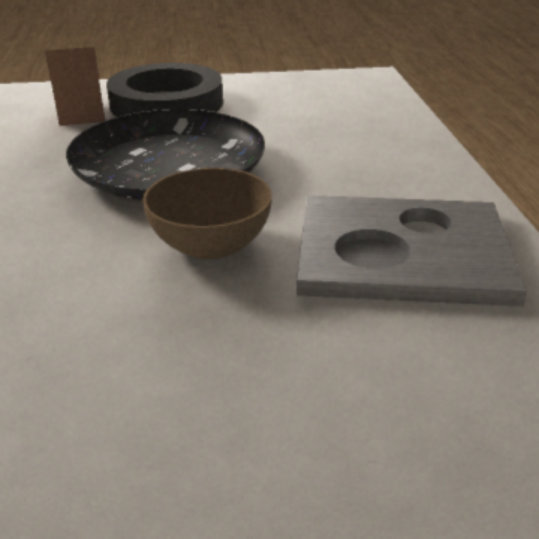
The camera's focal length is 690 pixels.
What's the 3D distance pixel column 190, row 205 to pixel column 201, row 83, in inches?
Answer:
9.2
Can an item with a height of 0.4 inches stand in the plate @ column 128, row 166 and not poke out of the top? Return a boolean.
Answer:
true
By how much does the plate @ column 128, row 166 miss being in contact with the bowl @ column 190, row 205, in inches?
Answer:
0.3
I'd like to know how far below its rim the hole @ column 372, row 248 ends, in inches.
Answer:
0.3
